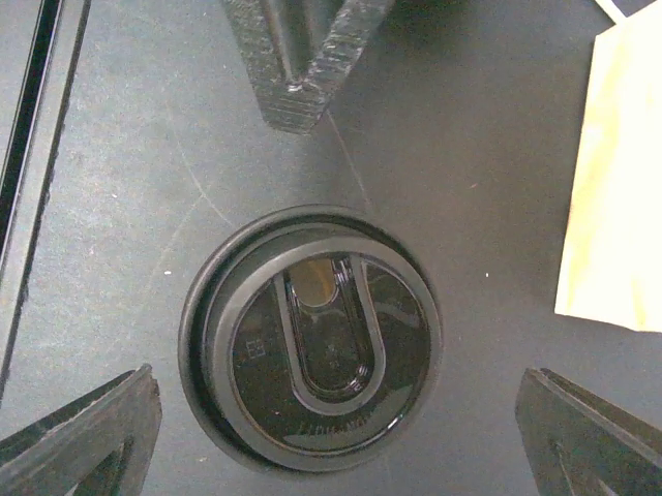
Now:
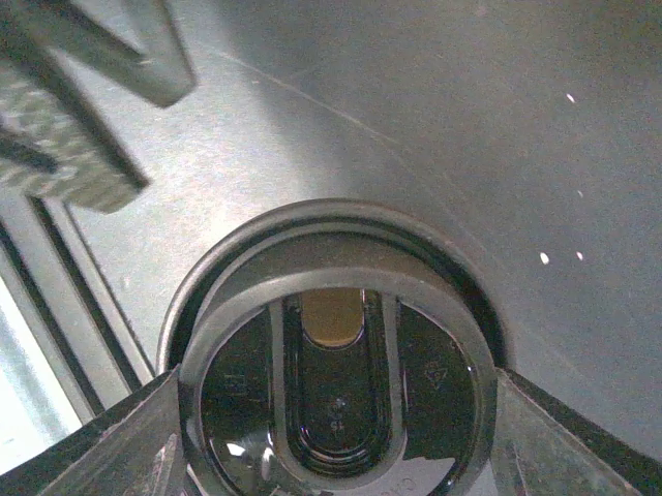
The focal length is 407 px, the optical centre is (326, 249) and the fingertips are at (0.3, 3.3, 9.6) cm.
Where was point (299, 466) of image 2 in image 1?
[315, 399]
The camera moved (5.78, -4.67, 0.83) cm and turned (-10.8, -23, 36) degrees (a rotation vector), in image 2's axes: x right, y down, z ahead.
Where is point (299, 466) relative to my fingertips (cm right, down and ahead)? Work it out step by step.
Same point in image 1: (315, 399)
Lens distortion: small
Corrected for the turn = (315, 399) rotated by (10.8, 23, -36) degrees = (547, 256)
Shift in x = 547 - 299 = 248 px
Pixels from centre = 547 - 326 = 221 px
Depth = (focal length * move right - pixels from centre * move ahead) / shift = (407 * 5.78 - 221 * 0.83) / 248 = (2352.46 - 183.43) / 248 = 2169.03 / 248 = 8.7 cm
Right of the camera = (x - centre x) * depth / focal length = (299 - 326) * 8.7 / 407 = -0.6 cm
Down from the camera = (y - centre y) * depth / focal length = (466 - 249) * 8.7 / 407 = 4.6 cm
Offset = (right, down, depth) - fingertips = (-0.6, 4.6, 8.7) - (0.3, 3.3, 9.6) = (-0.9, 1.3, -0.9) cm
Between the fingers? yes
